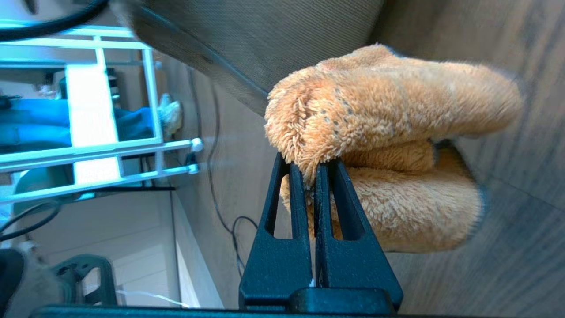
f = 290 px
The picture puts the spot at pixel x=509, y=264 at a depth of 34.8 cm.
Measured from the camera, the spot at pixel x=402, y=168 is 14.1 cm away.
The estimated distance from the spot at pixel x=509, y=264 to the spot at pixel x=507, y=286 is 3.4 cm.
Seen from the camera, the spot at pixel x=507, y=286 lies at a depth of 35.9 cm.
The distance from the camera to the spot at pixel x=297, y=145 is 11.0 cm.
